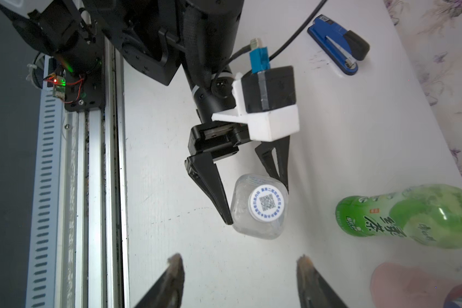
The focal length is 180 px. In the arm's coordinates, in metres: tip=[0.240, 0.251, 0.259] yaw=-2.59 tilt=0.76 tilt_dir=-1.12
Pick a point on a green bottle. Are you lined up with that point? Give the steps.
Green bottle: pixel (433, 214)
Spot straight below the gripper: (225, 234)
Offset right in the picture ~ 0.217 m
Offset up in the picture ~ 0.031 m
Picture right, in the arm's axes = (cos(yaw), sin(yaw)) = (cos(-2.59), sin(-2.59)) = (-0.852, -0.524)
Picture up, in the arm's axes = (-sin(yaw), cos(yaw)) = (0.524, -0.852)
Move = offset right * picture right + offset up * picture up = 0.217 * (-0.852, -0.524) + 0.031 * (0.524, -0.852) = (-0.169, -0.140) m
Goal = tip + move = (0.240, 0.251) + (-0.169, -0.140) = (0.071, 0.111) m
Length of the move = sqrt((-0.169)**2 + (-0.140)**2) = 0.219 m
Lined up (within 0.02 m)? 0.219 >= 0.02, so no
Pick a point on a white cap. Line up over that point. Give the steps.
White cap: pixel (266, 198)
Spot straight below the gripper: (225, 234)
Offset right in the picture ~ 0.028 m
Offset up in the picture ~ 0.039 m
Picture right, in the arm's axes = (cos(yaw), sin(yaw)) = (cos(-2.59), sin(-2.59)) = (-0.852, -0.524)
Picture up, in the arm's axes = (-sin(yaw), cos(yaw)) = (0.524, -0.852)
Move = offset right * picture right + offset up * picture up = 0.028 * (-0.852, -0.524) + 0.039 * (0.524, -0.852) = (-0.003, -0.048) m
Goal = tip + move = (0.240, 0.251) + (-0.003, -0.048) = (0.237, 0.203) m
Length of the move = sqrt((-0.003)**2 + (-0.048)**2) = 0.048 m
Lined up before the move (within 0.02 m)? 0.048 >= 0.02, so no
